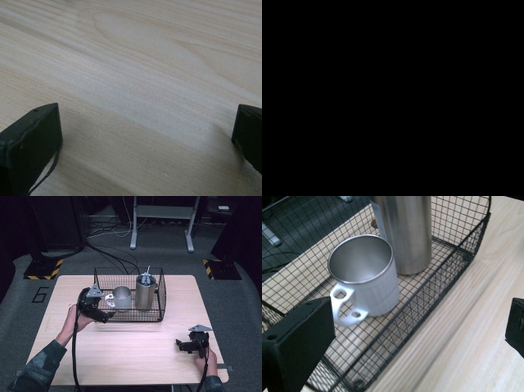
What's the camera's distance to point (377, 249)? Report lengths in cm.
27.3
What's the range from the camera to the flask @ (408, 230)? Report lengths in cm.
25.3
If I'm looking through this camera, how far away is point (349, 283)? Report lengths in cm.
21.5
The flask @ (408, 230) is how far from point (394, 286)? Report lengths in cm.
8.2
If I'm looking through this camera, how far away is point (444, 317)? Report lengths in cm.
28.9
